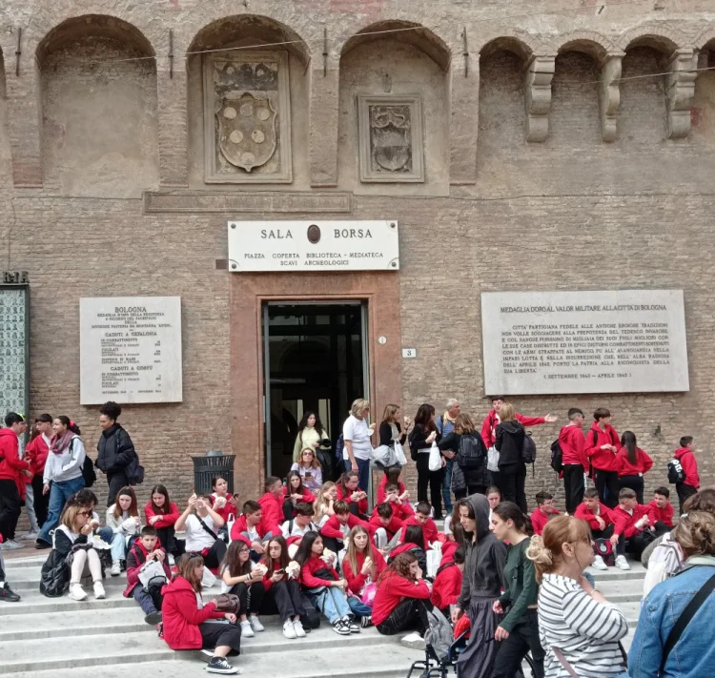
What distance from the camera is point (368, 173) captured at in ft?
54.4

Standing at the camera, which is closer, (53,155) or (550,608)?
(550,608)

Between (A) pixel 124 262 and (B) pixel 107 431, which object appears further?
(A) pixel 124 262

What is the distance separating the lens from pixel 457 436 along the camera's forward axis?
45.2 ft

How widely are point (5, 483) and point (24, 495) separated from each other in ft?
3.90

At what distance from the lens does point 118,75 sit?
642 inches

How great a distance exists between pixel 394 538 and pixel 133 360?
5.83 m

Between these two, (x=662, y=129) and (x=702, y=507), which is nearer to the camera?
(x=702, y=507)

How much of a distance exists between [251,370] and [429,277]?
3134 millimetres

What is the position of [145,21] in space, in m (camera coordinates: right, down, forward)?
(-3.17, -4.74, 15.70)

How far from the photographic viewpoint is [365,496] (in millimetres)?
12703

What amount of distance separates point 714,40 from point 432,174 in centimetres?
495

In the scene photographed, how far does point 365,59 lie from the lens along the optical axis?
16797mm

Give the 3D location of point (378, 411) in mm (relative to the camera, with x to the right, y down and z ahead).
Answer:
(330, 1113, 16141)

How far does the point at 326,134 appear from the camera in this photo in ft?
53.4

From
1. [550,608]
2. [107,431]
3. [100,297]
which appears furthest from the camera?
[100,297]

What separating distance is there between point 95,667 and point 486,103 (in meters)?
11.1

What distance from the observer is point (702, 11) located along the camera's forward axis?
54.7 feet

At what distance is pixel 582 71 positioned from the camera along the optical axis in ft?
56.2

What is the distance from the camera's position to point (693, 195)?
1700 cm

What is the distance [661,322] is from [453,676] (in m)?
9.27

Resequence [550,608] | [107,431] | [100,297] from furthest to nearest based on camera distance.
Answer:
1. [100,297]
2. [107,431]
3. [550,608]

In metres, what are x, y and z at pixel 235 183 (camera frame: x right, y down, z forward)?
(-1.89, -2.42, 16.33)
